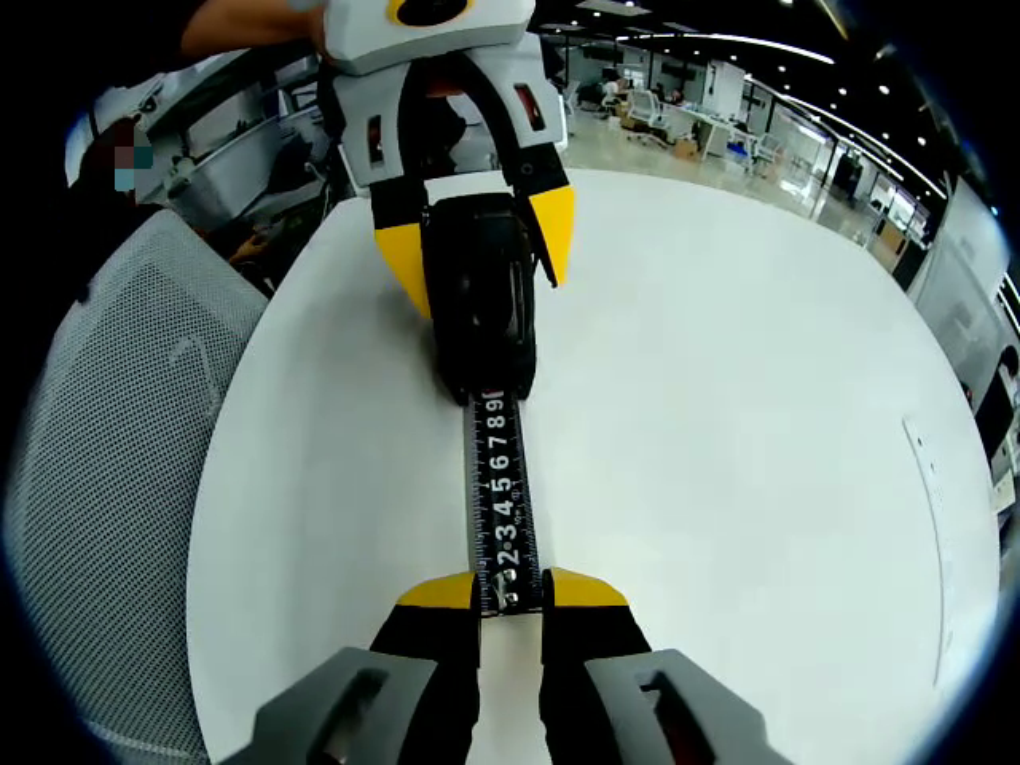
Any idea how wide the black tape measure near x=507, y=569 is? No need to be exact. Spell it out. two centimetres
